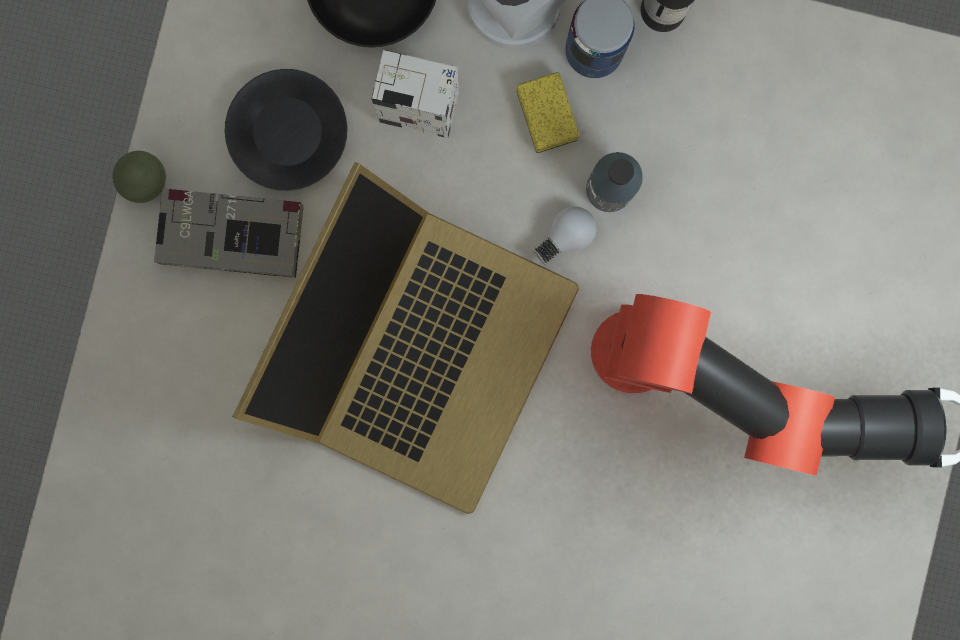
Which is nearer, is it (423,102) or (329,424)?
(423,102)

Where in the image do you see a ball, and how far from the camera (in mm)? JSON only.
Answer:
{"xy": [139, 176], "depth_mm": 1812}

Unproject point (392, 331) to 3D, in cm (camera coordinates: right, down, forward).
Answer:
(-11.3, 1.5, 185.8)

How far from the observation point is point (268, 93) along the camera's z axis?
1874mm

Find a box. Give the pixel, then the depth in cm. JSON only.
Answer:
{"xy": [229, 233], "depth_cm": 183.9}

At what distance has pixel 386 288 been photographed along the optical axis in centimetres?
184.7

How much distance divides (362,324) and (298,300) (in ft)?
0.531

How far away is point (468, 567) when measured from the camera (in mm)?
1857

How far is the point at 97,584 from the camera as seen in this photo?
73.04 inches

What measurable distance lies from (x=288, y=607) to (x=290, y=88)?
0.671 meters

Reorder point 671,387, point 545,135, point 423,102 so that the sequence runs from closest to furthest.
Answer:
point 671,387
point 423,102
point 545,135

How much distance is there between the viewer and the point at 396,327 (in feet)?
6.095

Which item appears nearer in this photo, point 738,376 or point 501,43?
point 738,376

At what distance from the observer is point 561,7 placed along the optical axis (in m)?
1.890

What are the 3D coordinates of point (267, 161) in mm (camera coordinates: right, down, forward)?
(-276, -206, 1874)

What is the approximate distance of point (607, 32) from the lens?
1.737 metres

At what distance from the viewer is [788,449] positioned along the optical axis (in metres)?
1.557

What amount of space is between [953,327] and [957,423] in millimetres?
124

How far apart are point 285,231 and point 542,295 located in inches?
13.35
